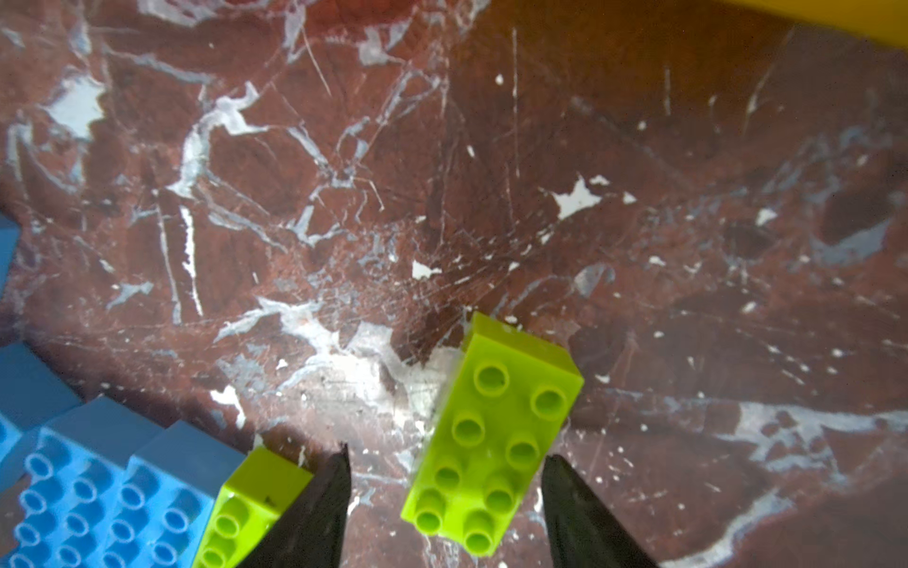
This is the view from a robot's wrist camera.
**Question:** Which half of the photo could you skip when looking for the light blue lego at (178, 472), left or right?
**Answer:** Right.

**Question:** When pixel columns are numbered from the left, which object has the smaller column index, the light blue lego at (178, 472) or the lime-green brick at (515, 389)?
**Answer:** The light blue lego.

